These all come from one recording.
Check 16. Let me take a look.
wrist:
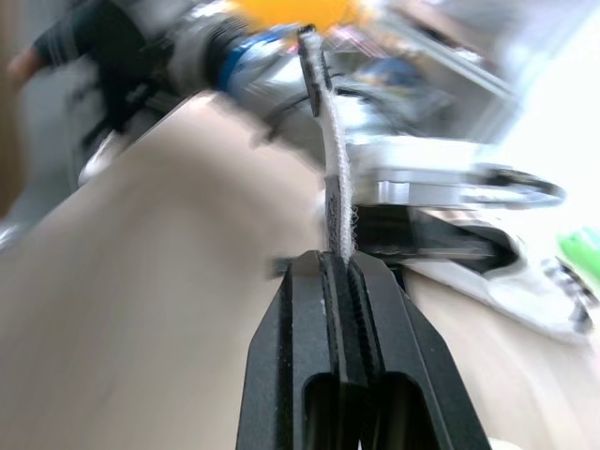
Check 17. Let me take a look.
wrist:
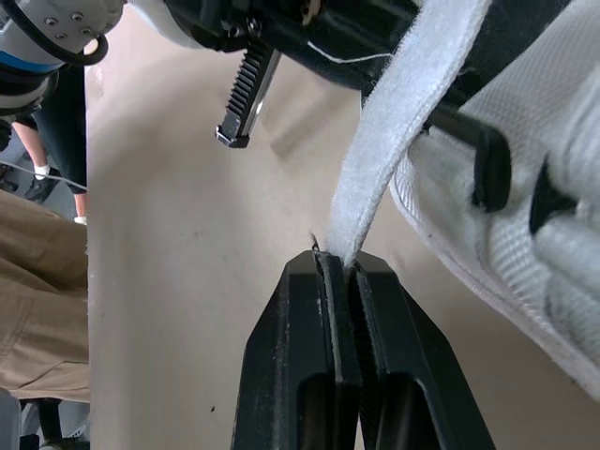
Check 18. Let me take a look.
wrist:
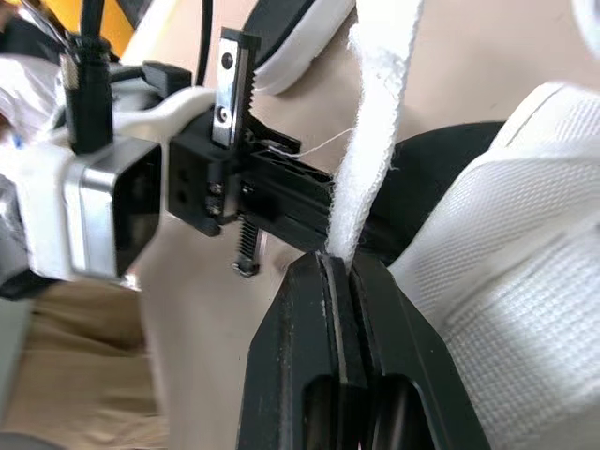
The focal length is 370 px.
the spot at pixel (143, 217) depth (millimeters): 135
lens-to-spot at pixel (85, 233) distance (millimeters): 112
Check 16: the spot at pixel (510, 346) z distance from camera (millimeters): 308
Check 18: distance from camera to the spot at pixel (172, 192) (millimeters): 159
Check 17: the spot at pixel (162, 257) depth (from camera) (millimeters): 186
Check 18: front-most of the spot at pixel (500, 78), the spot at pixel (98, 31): spot at pixel (98, 31)
